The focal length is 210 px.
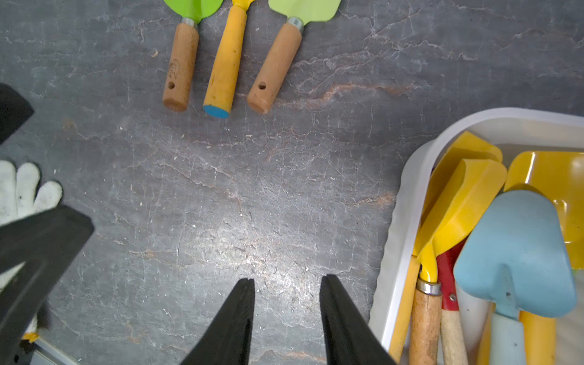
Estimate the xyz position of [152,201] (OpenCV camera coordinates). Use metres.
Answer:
(-0.164, 0.021, 0.238)

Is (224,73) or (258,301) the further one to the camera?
(258,301)

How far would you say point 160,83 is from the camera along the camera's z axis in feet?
0.750

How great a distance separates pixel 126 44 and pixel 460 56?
13.97 inches

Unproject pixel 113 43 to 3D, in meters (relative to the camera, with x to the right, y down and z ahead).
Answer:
(-0.210, -0.152, 0.233)

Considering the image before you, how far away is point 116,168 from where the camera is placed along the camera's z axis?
0.790 feet

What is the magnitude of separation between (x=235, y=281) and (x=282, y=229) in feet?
0.253

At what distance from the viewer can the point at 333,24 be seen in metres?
0.204

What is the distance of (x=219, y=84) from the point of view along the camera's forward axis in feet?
0.618

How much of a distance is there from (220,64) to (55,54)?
0.235 m

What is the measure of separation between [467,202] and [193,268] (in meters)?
0.273

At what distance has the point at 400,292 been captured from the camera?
0.147 meters

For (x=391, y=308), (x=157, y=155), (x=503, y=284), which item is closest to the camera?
(x=391, y=308)

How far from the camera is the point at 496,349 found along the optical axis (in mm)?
168

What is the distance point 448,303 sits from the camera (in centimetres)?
18.6

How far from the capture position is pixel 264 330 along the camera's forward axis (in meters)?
0.230

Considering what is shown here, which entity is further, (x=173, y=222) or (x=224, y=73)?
(x=173, y=222)

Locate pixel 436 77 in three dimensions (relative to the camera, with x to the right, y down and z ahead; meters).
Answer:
(0.137, -0.093, 0.197)

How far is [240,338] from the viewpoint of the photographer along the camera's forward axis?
0.078m

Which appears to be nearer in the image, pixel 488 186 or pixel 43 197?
pixel 488 186

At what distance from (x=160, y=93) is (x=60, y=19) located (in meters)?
0.161

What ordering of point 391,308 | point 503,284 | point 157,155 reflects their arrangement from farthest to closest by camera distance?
point 157,155, point 503,284, point 391,308

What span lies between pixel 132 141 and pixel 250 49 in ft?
0.556
